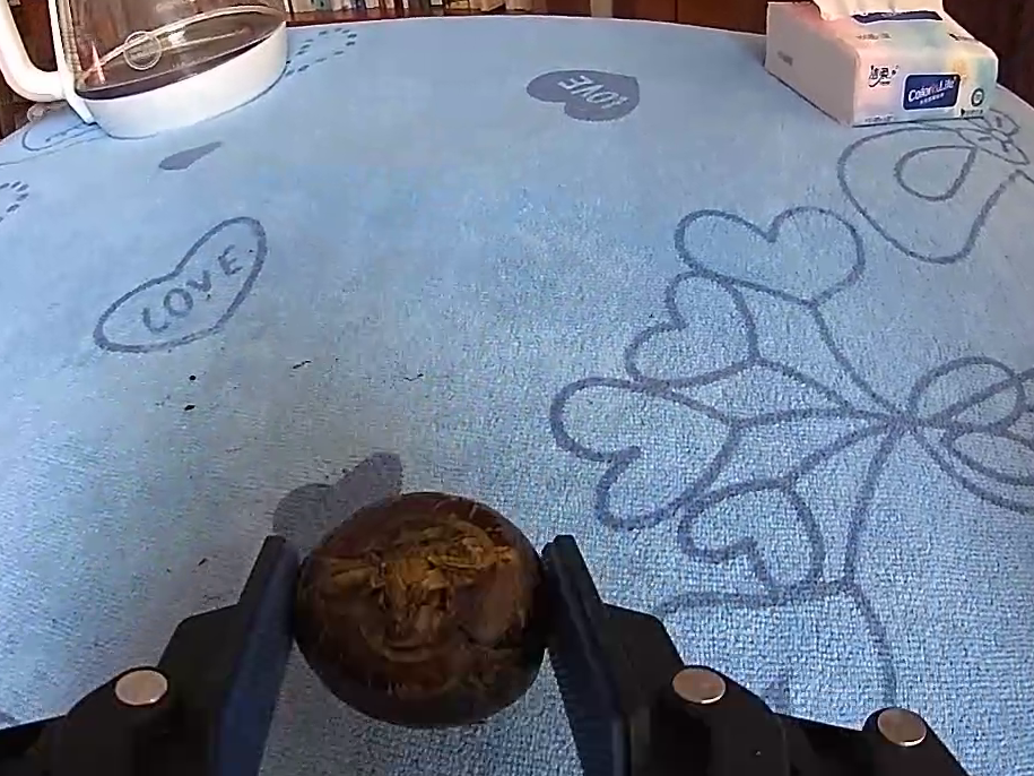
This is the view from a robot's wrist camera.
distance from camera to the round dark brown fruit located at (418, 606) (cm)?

10.1 cm

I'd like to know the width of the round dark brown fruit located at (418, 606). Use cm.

4.1 cm

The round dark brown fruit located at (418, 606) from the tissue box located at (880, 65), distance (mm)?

360 mm

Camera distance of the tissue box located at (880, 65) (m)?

0.275 m

